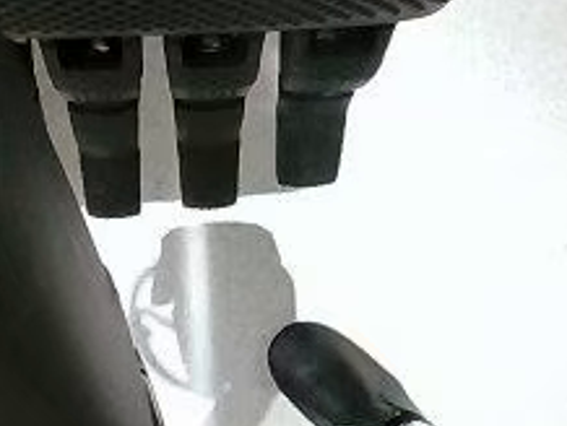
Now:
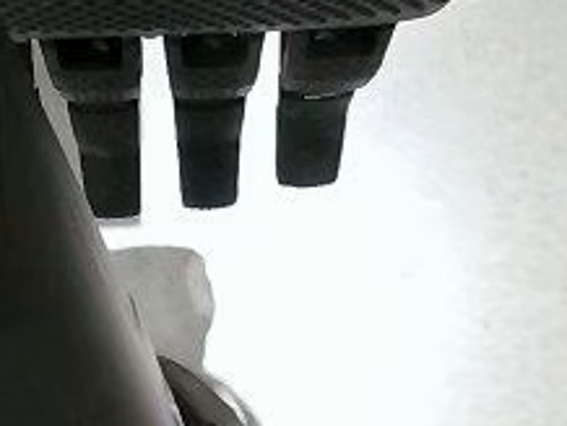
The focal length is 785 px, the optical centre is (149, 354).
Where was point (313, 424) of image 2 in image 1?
[484, 396]
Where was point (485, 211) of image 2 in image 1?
out of view
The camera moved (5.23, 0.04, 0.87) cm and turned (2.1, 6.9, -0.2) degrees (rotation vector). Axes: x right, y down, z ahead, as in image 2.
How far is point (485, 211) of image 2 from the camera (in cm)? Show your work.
Same point in image 1: out of view, so can't triangulate
Depth ~ 60.5 cm
